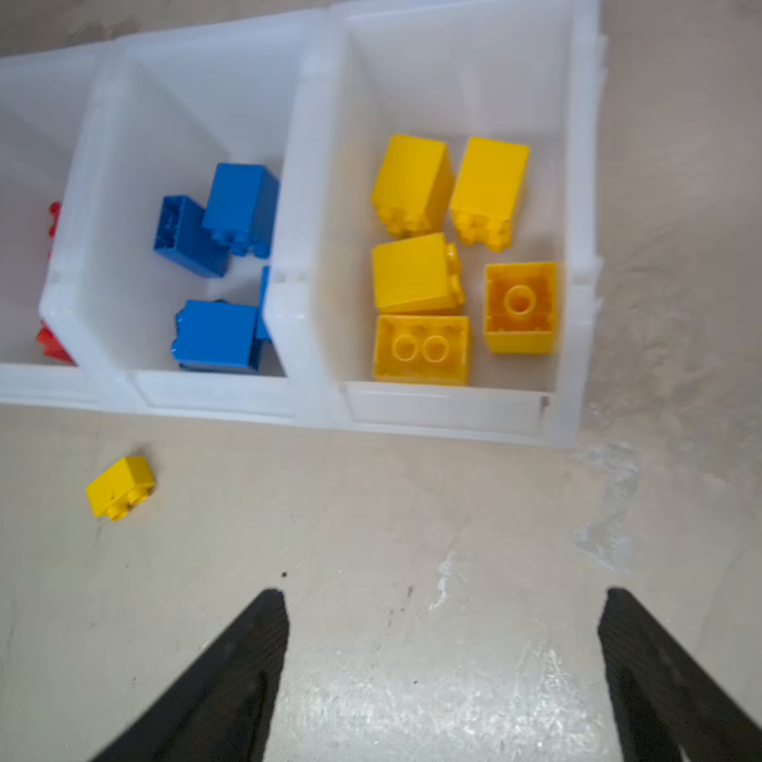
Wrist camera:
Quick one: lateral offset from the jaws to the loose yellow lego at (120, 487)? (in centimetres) Left by 18.7 cm
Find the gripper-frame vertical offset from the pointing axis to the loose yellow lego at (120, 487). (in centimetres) Down by 8.2 cm
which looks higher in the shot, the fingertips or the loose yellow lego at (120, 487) The loose yellow lego at (120, 487)
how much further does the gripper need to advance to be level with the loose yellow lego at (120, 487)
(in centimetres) 13.8 cm
